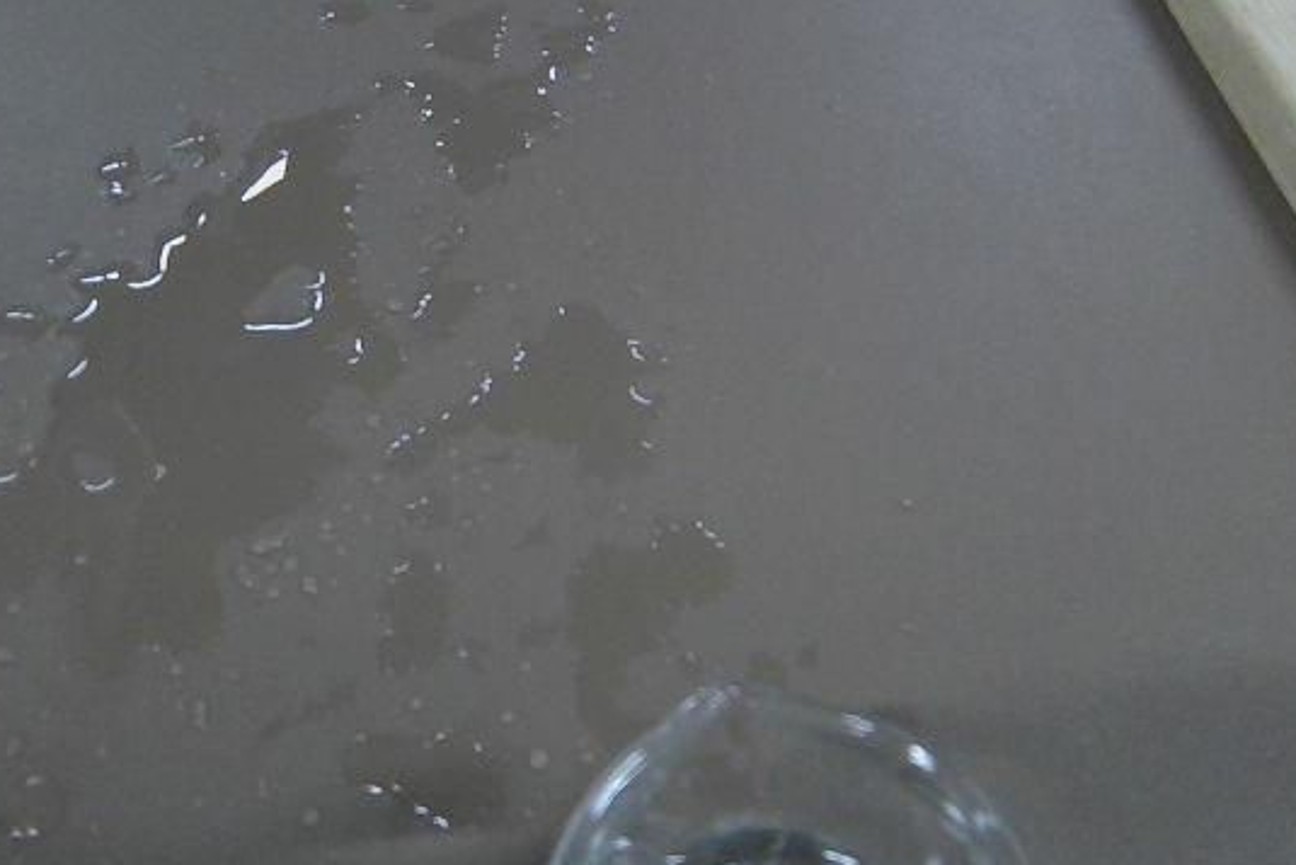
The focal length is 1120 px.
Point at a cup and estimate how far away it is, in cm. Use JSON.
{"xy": [776, 827], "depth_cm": 16.5}
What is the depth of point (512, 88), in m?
0.286
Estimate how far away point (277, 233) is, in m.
0.256
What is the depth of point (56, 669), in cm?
19.4
